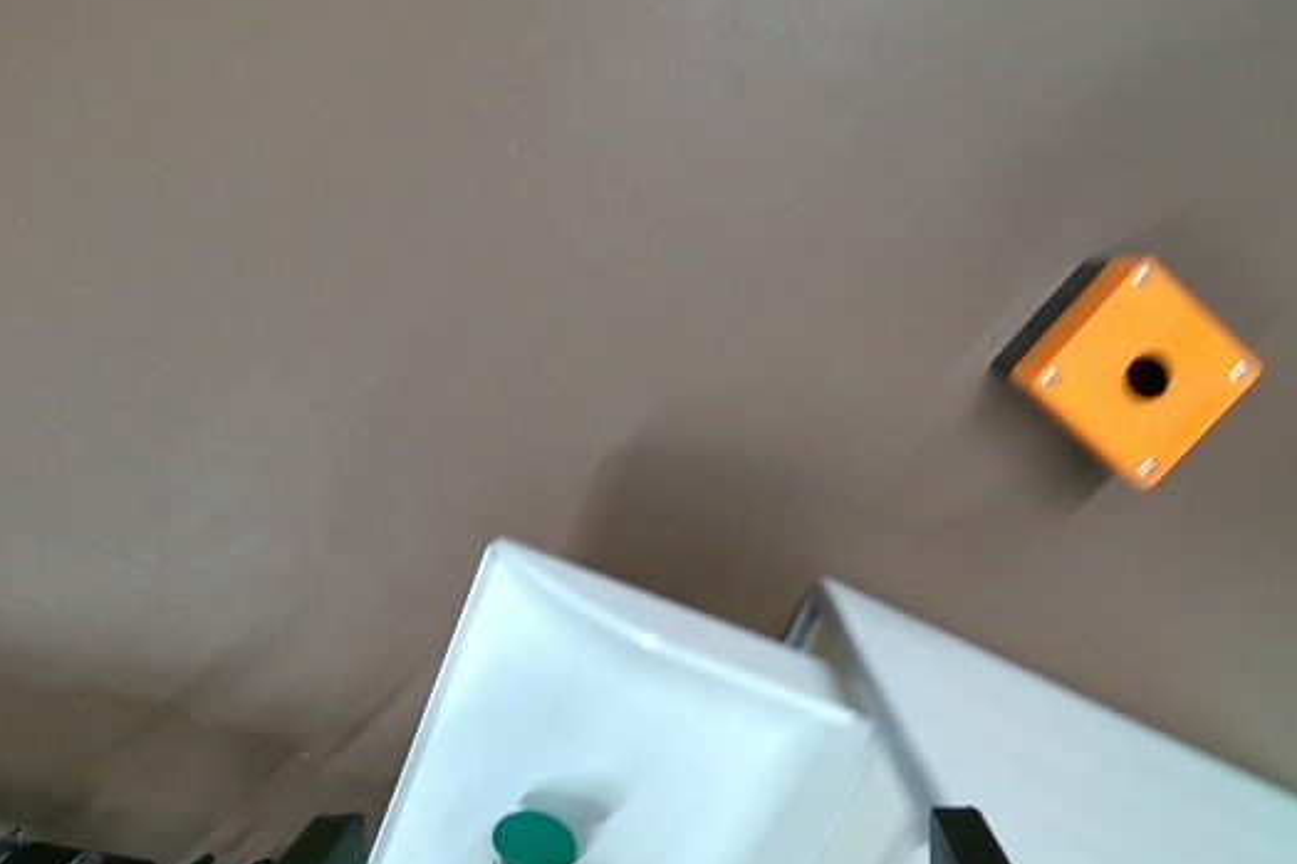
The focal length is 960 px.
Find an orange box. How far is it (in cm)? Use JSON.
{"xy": [1120, 357], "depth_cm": 42.0}
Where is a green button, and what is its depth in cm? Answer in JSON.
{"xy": [538, 847], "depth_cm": 41.5}
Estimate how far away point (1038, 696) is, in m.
0.477
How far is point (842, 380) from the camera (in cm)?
48.1
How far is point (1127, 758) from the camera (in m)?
0.441
